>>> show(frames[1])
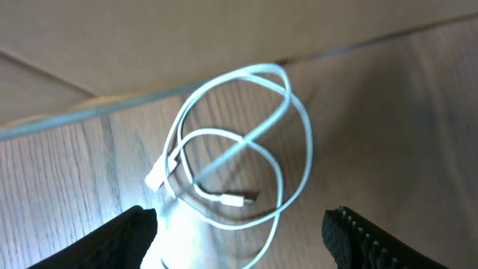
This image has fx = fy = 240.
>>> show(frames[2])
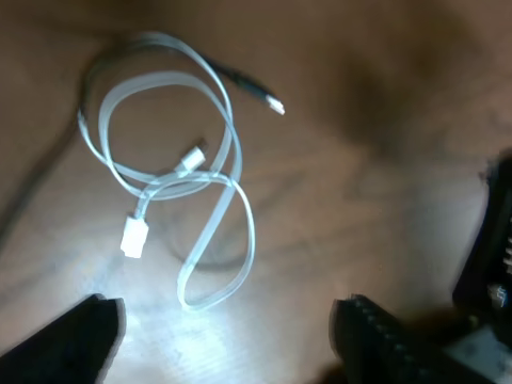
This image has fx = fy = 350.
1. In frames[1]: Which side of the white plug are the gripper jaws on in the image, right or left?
right
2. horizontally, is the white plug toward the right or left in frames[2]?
left
